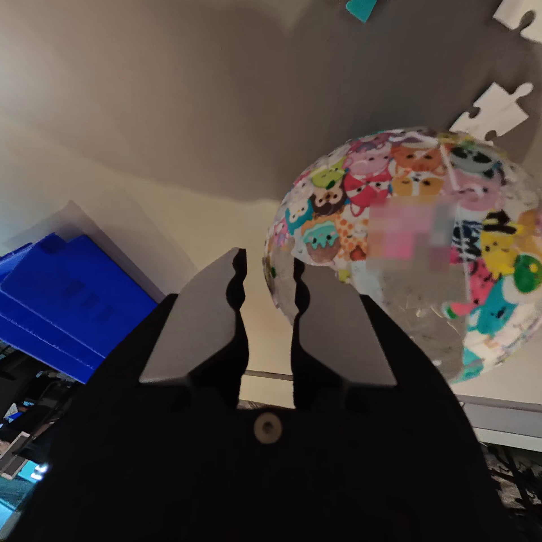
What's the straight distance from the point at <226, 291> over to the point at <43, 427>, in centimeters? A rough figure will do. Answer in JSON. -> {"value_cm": 350}
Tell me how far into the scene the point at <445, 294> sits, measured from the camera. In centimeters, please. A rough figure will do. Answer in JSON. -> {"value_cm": 7}
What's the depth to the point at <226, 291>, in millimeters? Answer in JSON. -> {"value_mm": 93}
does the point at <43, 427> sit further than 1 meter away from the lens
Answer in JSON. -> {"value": true}
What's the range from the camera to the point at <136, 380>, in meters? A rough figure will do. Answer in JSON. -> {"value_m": 0.06}
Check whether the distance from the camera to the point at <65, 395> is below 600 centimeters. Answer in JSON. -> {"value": true}
